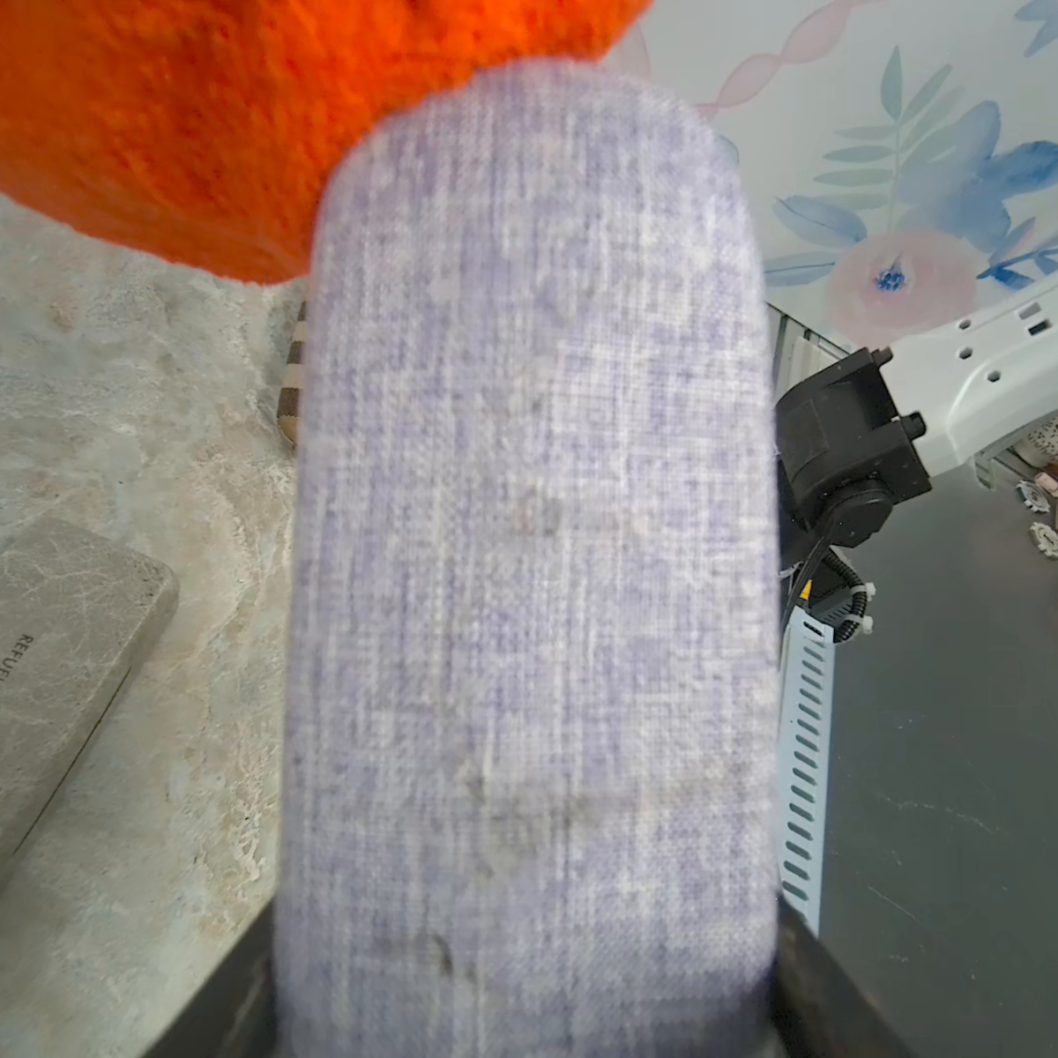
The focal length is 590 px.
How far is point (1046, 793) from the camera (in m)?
0.45
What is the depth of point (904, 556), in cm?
51.8
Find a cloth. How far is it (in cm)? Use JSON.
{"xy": [529, 897], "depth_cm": 6.3}
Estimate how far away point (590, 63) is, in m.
0.07
